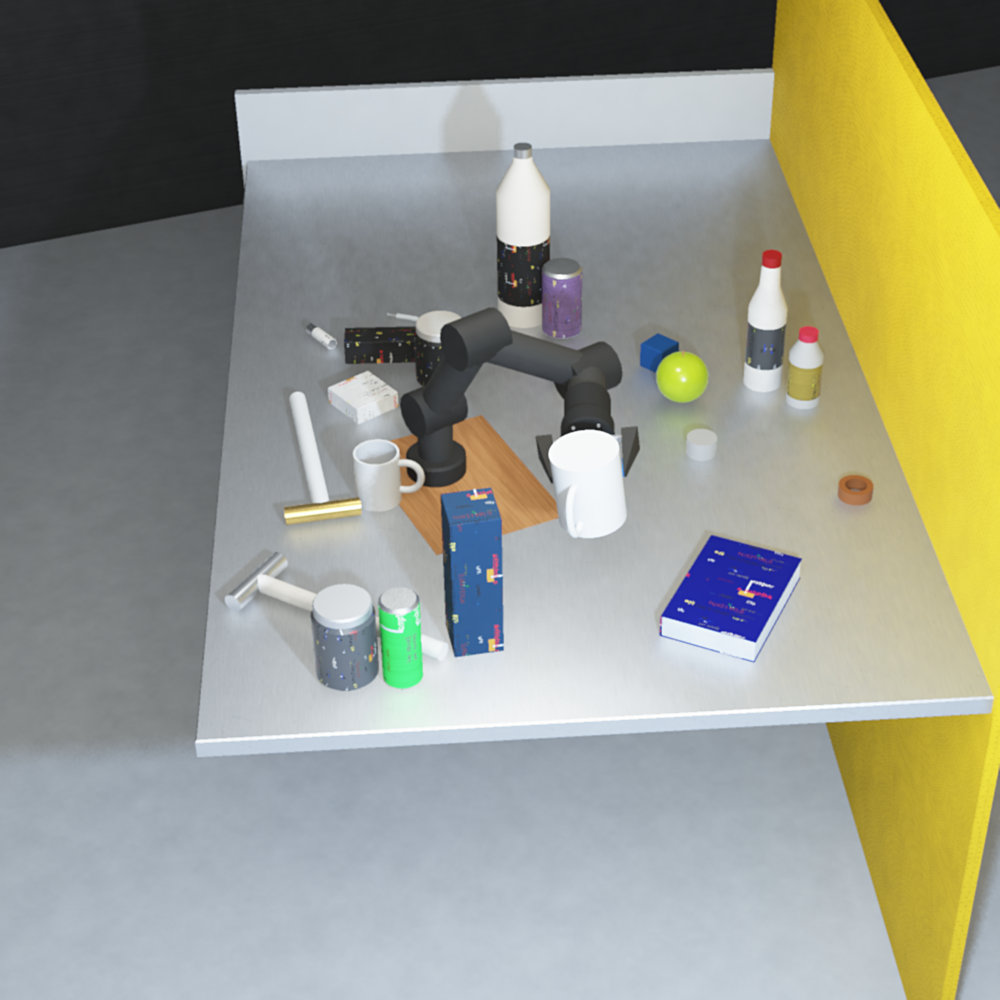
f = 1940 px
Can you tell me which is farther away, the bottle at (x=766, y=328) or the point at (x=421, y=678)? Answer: The bottle at (x=766, y=328).
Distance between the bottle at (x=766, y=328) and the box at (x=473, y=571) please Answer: 0.77m.
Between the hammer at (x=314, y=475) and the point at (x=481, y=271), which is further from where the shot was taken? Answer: The point at (x=481, y=271).
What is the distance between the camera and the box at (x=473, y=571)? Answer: 2.49m.
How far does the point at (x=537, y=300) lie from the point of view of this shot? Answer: 3.21m.
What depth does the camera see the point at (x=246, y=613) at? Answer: 2.65m.
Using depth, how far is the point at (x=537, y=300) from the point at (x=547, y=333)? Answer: 0.06m.
